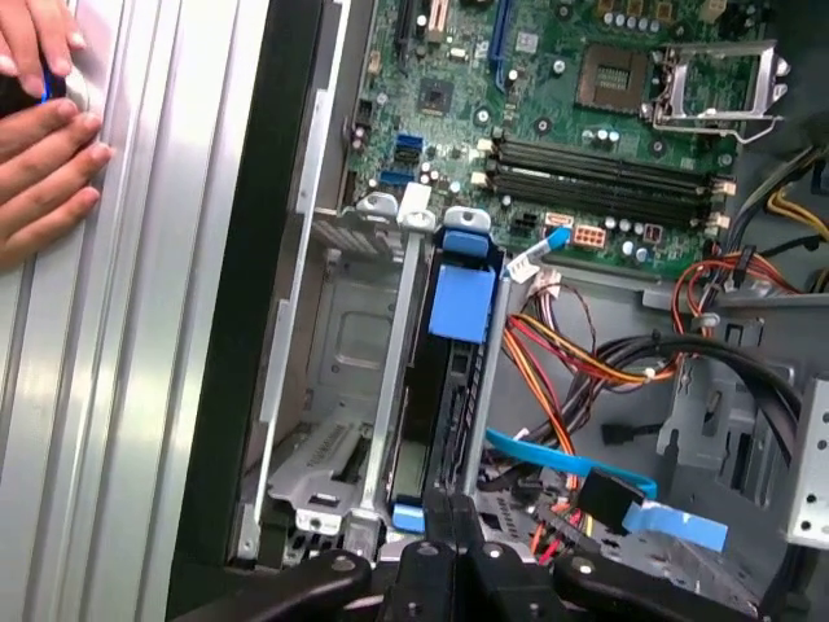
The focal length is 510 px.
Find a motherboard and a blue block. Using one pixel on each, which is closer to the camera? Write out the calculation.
Motherboard: pixel (508, 104), depth: about 33.3 cm
Blue block: pixel (459, 318), depth: about 19.4 cm
Depths: 19.4 < 33.3
Closer to the camera: blue block
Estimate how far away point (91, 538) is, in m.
0.36
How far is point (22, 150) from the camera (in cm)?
32.2
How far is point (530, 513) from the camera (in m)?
0.28
